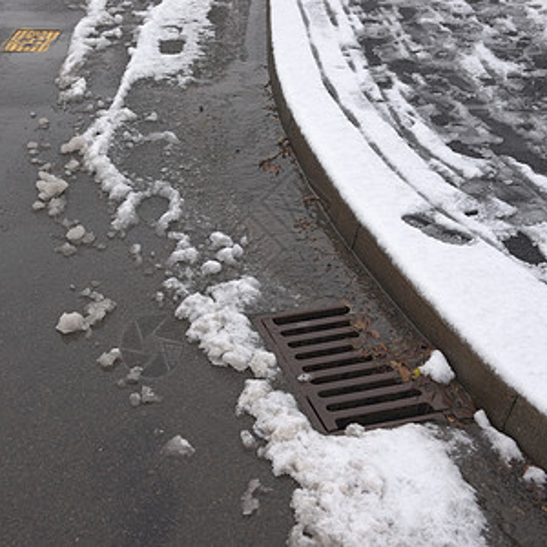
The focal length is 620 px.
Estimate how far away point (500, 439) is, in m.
2.93
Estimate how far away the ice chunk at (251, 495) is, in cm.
270.7
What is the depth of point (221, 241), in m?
4.07
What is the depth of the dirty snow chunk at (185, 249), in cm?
394.3
